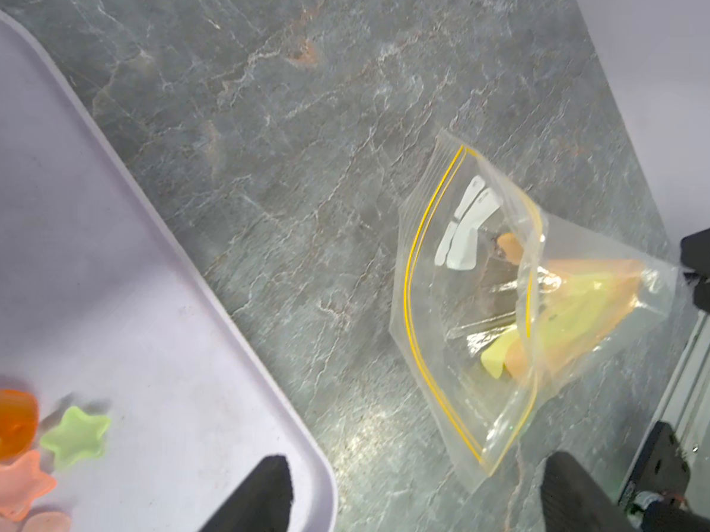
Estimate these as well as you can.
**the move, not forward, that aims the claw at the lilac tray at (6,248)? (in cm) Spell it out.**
left: fifteen centimetres, then up: two centimetres

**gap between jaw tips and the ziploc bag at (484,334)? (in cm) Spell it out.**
eighteen centimetres

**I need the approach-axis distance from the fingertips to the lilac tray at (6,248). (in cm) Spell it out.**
seven centimetres

